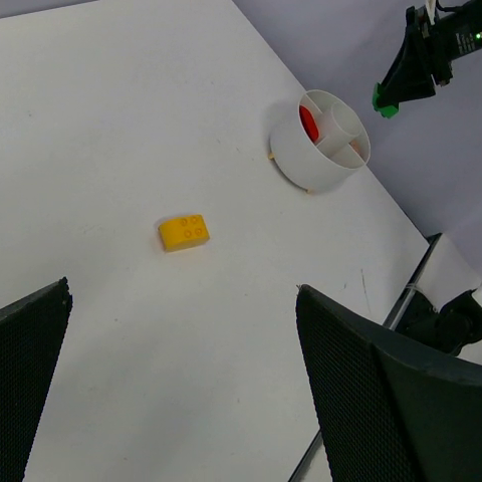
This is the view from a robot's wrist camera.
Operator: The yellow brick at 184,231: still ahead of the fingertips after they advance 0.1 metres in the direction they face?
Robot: yes
